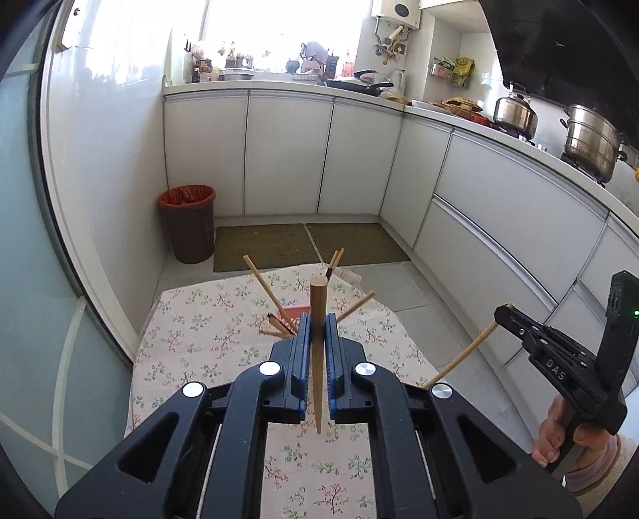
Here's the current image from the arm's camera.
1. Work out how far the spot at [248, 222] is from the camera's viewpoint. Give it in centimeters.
approximately 129.3cm
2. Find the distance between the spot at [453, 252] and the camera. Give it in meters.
approximately 0.927m
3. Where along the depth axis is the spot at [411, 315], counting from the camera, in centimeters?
approximately 95.4cm
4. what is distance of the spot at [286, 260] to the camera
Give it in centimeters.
approximately 113.0cm
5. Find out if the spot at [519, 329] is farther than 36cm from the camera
nope
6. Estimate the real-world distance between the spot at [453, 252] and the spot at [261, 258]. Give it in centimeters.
approximately 85.0cm
